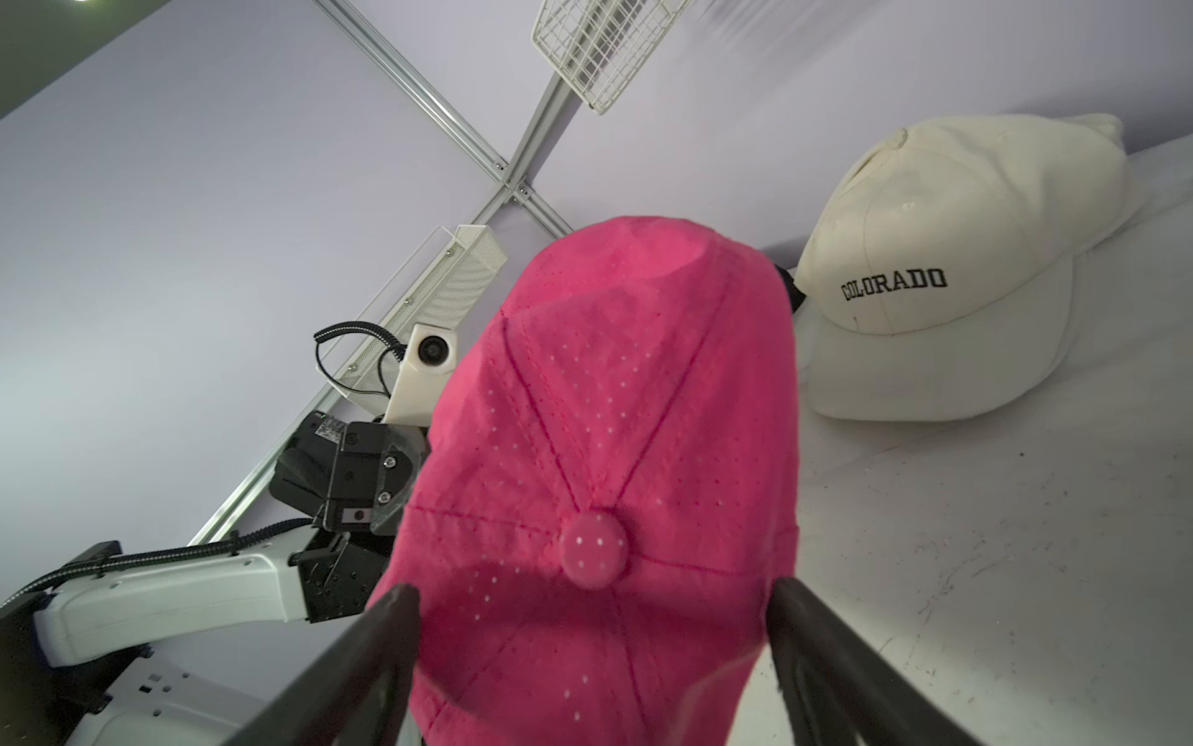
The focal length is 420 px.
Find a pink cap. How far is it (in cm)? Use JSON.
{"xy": [594, 547], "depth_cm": 8.5}
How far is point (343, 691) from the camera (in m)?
0.068
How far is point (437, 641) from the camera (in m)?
0.089
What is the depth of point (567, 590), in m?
0.089
